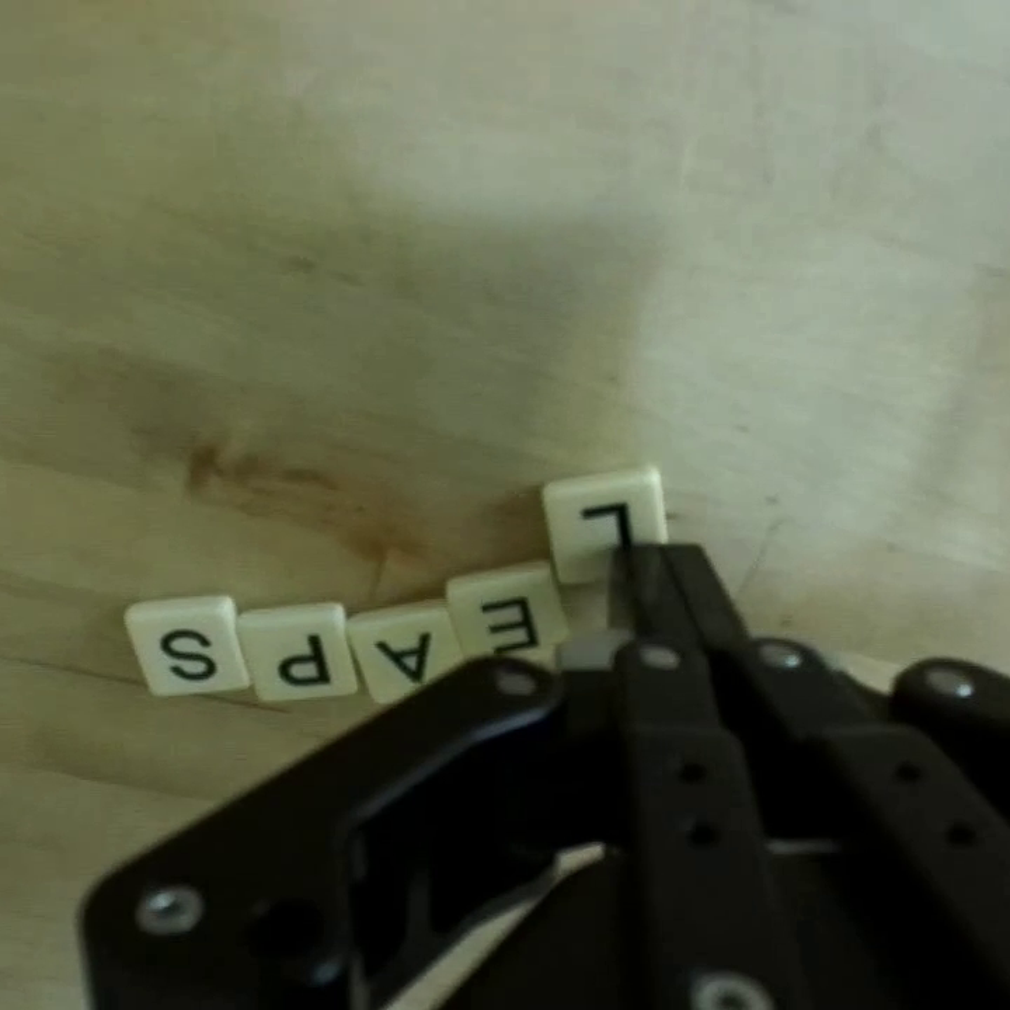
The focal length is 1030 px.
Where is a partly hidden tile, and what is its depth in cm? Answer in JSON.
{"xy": [407, 643], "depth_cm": 17.9}
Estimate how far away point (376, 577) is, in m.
0.176
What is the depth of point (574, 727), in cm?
12.3
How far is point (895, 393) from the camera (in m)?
0.157
